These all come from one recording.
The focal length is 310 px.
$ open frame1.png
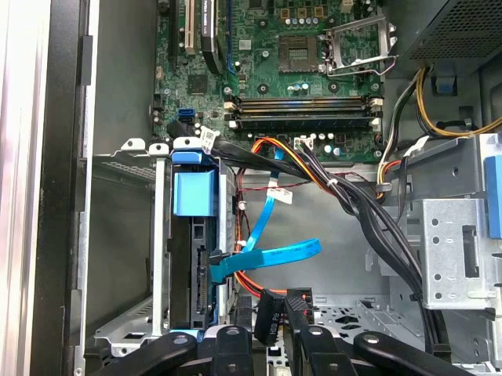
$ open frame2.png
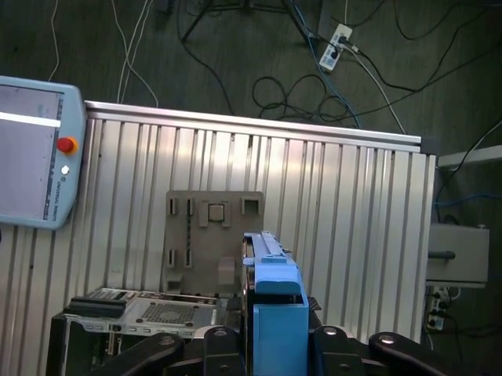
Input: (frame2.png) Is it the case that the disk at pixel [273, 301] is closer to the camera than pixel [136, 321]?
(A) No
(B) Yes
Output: B
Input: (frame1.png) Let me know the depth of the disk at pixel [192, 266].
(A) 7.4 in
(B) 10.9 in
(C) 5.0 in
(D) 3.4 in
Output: A
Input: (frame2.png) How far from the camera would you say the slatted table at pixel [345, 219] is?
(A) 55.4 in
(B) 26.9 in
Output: B
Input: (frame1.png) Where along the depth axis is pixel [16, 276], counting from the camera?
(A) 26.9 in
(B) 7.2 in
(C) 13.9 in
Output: C
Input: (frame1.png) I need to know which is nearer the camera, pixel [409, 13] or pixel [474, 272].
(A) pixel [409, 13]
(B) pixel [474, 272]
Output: B
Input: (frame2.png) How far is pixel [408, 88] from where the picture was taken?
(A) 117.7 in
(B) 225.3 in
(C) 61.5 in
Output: C
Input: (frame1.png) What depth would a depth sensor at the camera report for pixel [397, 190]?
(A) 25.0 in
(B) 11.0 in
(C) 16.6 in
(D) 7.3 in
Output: B
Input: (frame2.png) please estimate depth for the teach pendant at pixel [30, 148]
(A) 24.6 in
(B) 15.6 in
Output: A
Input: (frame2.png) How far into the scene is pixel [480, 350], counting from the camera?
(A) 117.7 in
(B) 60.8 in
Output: B
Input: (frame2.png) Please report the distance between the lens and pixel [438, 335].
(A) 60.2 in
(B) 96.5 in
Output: A
